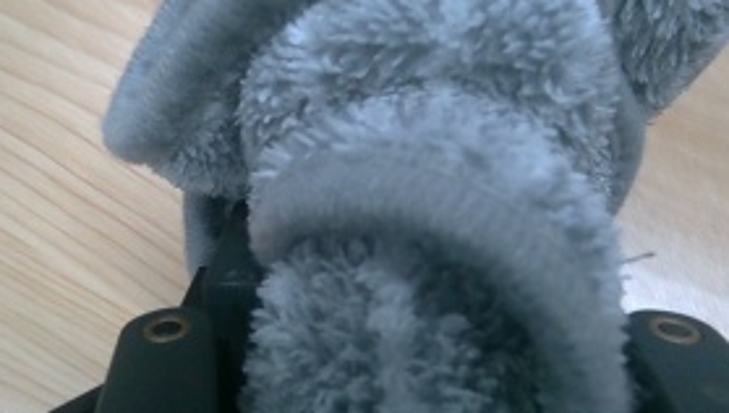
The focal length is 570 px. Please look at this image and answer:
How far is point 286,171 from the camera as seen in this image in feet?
0.220

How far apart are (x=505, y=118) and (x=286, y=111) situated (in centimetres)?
2.6

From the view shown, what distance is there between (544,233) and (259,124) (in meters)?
0.037

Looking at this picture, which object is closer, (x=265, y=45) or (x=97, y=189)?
(x=265, y=45)

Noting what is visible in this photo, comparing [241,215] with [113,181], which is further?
[113,181]

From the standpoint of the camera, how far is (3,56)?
0.182 metres

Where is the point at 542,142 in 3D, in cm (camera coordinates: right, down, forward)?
(2.0, -0.7, 6.5)

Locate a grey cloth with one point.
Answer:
[435,213]

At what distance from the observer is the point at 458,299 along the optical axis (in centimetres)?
6.3

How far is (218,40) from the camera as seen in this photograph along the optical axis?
73 mm

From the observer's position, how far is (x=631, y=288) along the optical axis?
14.9 cm

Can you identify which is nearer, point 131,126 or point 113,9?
point 131,126

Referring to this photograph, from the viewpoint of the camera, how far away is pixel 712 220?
15.3 centimetres

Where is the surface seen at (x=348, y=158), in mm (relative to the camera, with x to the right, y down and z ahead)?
(-2, -5, 64)

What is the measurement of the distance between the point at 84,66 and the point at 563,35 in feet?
0.533

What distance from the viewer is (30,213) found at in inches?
6.44

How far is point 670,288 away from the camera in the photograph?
148 millimetres
